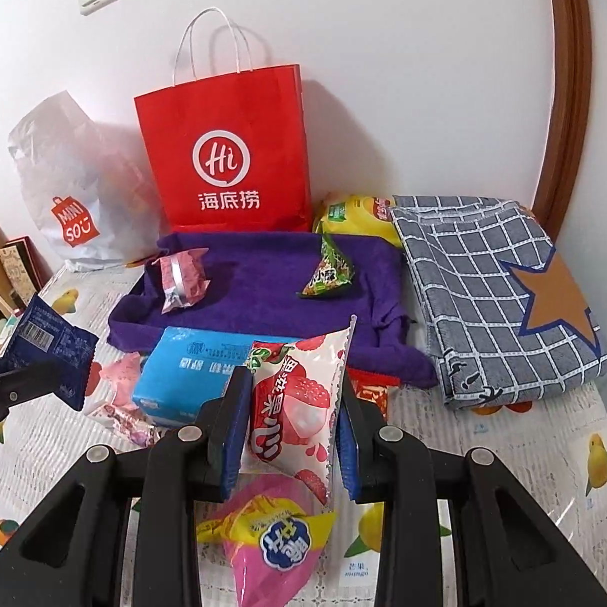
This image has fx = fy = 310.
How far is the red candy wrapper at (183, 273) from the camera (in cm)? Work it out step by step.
Real size ≈ 7.1 cm
Edges: (180, 251), (188, 306)
Size in the image = sqrt((188 - 180)^2 + (306 - 251)^2) = 56 px
Depth = focal length * real size / size in the image = 310 * 7.1 / 56 = 39.3 cm
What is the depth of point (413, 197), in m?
0.45
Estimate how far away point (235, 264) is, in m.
0.45
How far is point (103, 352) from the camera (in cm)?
34.2
